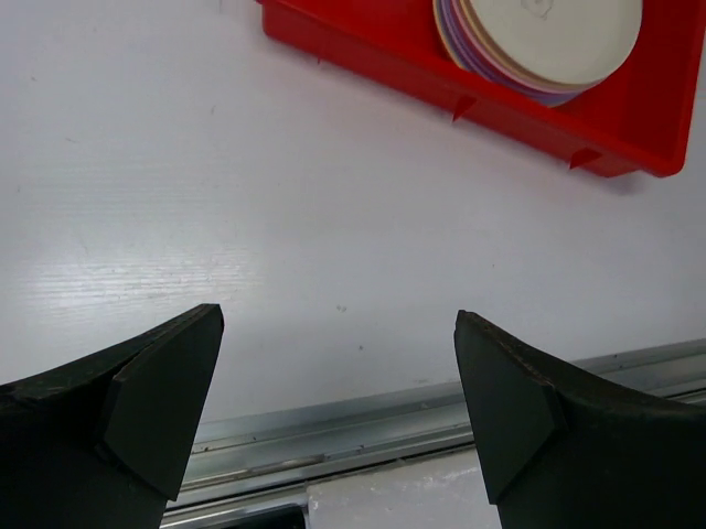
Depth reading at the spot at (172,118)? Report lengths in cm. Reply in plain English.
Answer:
The spot at (172,118) sits 37.3 cm from the camera.
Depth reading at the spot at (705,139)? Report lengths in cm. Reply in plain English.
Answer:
The spot at (705,139) sits 52.7 cm from the camera.
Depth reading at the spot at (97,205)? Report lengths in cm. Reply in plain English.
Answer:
The spot at (97,205) sits 35.3 cm from the camera.
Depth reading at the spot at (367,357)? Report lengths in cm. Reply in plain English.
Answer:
The spot at (367,357) sits 39.9 cm from the camera.
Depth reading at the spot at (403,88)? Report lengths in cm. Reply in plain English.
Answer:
The spot at (403,88) sits 42.2 cm from the camera.
